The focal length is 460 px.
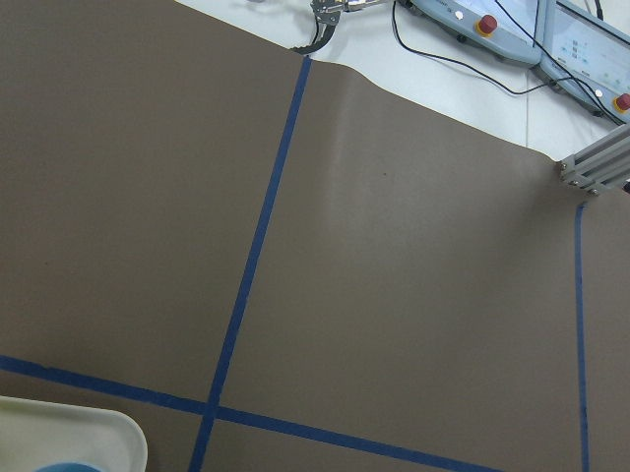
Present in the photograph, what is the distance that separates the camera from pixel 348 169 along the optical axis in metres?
0.508

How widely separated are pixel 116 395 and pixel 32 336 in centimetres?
8.0

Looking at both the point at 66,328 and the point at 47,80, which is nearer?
the point at 66,328

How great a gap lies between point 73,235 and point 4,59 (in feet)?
0.607

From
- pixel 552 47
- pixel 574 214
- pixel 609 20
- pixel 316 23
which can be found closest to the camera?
pixel 574 214

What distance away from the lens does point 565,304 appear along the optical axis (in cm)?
54.7

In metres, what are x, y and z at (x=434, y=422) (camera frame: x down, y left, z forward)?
(0.179, -0.116, 0.445)

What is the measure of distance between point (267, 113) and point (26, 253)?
0.266m

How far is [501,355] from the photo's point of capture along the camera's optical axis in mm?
495

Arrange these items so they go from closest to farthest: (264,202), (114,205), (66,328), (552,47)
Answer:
(66,328)
(114,205)
(264,202)
(552,47)

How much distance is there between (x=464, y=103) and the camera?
751mm

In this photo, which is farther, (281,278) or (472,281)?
(472,281)

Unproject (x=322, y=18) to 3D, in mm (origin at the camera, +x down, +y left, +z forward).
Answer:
(-331, -10, 686)

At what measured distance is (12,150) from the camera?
1.307 feet

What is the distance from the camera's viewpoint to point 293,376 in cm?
41.5

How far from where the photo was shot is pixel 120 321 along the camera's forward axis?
0.383m

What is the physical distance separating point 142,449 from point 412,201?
1.189 feet

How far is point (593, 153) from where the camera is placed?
1.871 feet

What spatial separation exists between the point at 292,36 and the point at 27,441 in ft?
1.927

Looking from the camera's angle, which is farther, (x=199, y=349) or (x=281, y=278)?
(x=281, y=278)

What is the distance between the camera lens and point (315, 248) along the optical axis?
18.24 inches

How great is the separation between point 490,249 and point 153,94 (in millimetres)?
408

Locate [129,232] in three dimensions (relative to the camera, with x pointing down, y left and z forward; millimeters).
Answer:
(-5, 166, 409)
